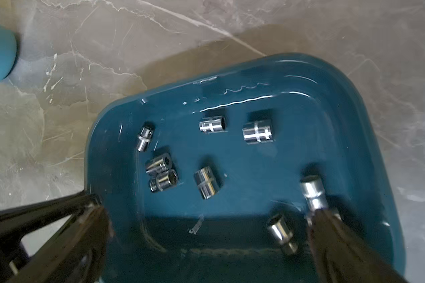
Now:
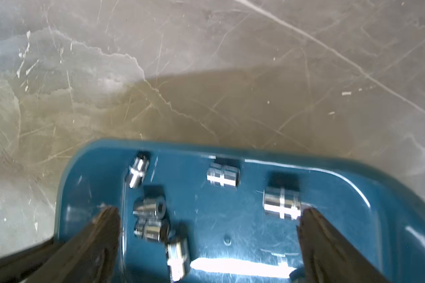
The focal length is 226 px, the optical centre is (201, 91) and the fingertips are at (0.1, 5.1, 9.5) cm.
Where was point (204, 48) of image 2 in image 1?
[195, 70]
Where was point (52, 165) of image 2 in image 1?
[69, 165]
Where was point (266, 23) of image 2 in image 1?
[242, 51]
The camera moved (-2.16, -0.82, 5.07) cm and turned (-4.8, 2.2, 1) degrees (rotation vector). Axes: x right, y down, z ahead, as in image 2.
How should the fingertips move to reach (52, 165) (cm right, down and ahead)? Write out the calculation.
In image 1: (69, 165)
Lens distortion: small
With the camera's turn undone = (69, 165) rotated by (4.8, -2.2, -1) degrees = (62, 148)
Disparity in y = 148 - 165 = -17 px
Pixels from centre = 148 - 91 = 57 px
Depth = (focal length · move down - pixels from centre · move ahead) / disparity = (226 · (-0.82) - 57 · 5.07) / (-17) = (-185.32 - 288.99) / (-17) = -474.31 / (-17) = 27.9 cm
Right of the camera ≈ -18.4 cm
Down from the camera ≈ 8.6 cm
From the fingertips = (right, down, depth) - fingertips = (-18.4, 8.6, 27.9) - (0.1, 5.1, 9.5) = (-18.5, 3.5, 18.4) cm
If I closed now, would that point be between the fingertips? no
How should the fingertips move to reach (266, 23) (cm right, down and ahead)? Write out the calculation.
In image 1: (242, 51)
Lens distortion: small
With the camera's turn undone = (242, 51) rotated by (4.8, -2.2, -1) degrees = (233, 31)
Disparity in x = 233 - 266 = -33 px
Pixels from centre = 233 - 201 = 32 px
Depth = (focal length · move right - pixels from centre · move ahead) / disparity = (226 · (-2.16) - 32 · 5.07) / (-33) = (-488.16 - 162.24) / (-33) = -650.4 / (-33) = 19.7 cm
Right of the camera ≈ 5.6 cm
Down from the camera ≈ -5.5 cm
From the fingertips = (right, down, depth) - fingertips = (5.6, -5.5, 19.7) - (0.1, 5.1, 9.5) = (5.5, -10.6, 10.2) cm
If I closed now, would that point be between the fingertips? no
